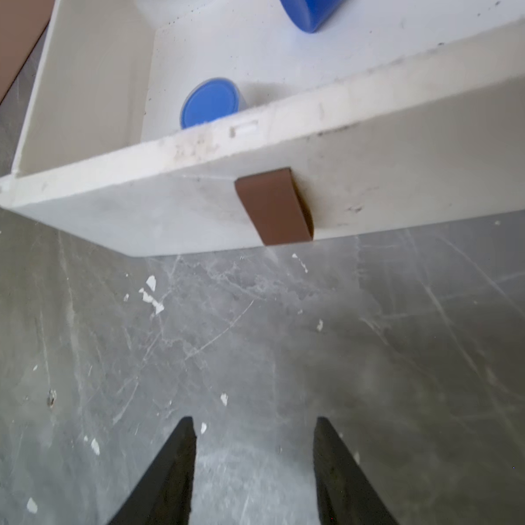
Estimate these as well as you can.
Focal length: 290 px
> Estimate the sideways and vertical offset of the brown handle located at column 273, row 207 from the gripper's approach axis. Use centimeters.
0.8 cm right, 5.9 cm up.
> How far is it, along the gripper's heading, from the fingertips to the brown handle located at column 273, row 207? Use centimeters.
3.7 cm forward.
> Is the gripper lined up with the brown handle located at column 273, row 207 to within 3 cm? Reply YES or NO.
NO
